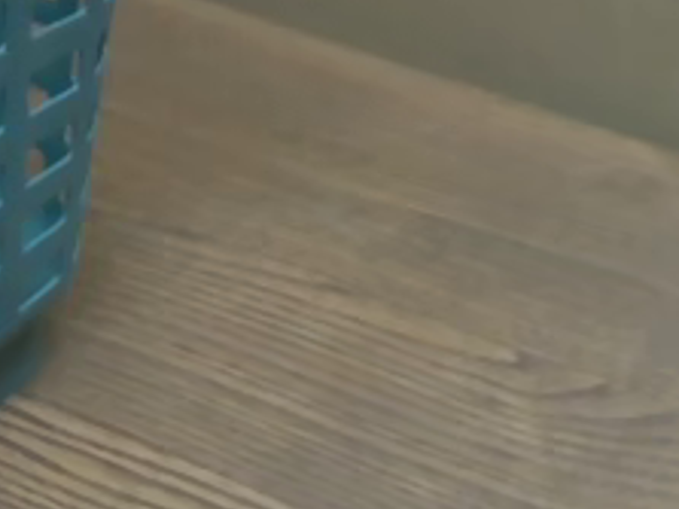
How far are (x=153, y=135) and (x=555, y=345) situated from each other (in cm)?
23.4

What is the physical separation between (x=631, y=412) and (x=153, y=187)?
24.2cm

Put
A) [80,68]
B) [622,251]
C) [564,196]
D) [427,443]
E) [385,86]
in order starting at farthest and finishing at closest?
[385,86] → [564,196] → [622,251] → [427,443] → [80,68]

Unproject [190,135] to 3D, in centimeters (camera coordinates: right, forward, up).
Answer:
(-7.5, 52.4, 6.1)

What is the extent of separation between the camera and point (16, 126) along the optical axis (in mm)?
269

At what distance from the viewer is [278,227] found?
18.15 inches

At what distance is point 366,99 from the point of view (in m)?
0.593

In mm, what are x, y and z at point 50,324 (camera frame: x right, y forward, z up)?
(-106, 381, -26)

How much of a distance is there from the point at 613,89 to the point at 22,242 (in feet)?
1.403

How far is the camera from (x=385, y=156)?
1.759ft

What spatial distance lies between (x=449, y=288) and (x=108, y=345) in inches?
5.84

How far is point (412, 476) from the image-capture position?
0.339 meters

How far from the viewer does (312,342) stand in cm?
39.5

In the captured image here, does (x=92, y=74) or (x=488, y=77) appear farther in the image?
(x=488, y=77)

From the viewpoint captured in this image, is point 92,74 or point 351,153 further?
point 351,153

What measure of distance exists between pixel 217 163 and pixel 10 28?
25.4 cm

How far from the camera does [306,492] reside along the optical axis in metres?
0.327

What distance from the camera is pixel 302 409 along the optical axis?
0.361m

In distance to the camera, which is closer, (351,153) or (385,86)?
(351,153)

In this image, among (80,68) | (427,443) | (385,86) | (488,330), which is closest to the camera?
(80,68)

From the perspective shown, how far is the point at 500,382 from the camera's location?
38.7 cm

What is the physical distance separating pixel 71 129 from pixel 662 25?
0.410m

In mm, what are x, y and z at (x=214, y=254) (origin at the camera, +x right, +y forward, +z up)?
(-52, 437, 0)
